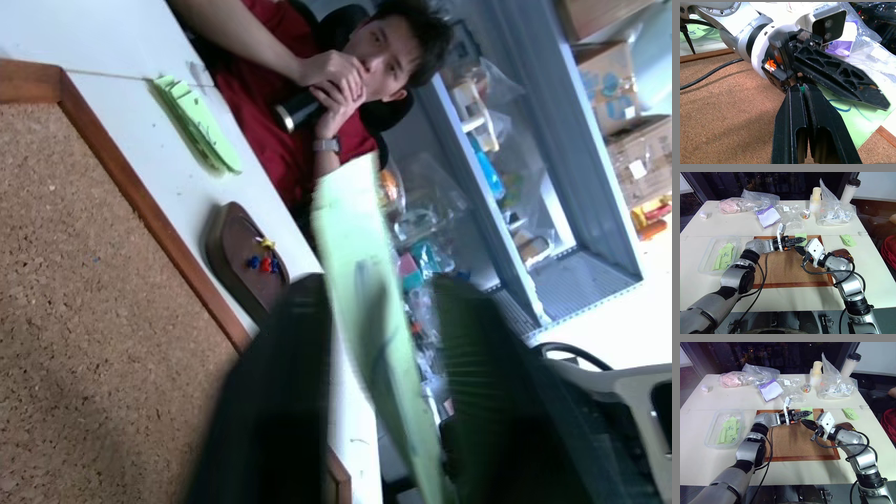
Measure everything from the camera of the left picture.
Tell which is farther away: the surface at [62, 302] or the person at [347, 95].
person at [347, 95]
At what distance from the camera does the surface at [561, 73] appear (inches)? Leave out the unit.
40.2
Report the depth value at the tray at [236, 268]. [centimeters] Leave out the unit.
30.3
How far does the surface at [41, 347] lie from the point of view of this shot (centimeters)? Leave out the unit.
13.3
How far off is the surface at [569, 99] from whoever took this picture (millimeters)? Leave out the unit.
1047
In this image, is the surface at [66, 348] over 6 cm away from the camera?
Yes.
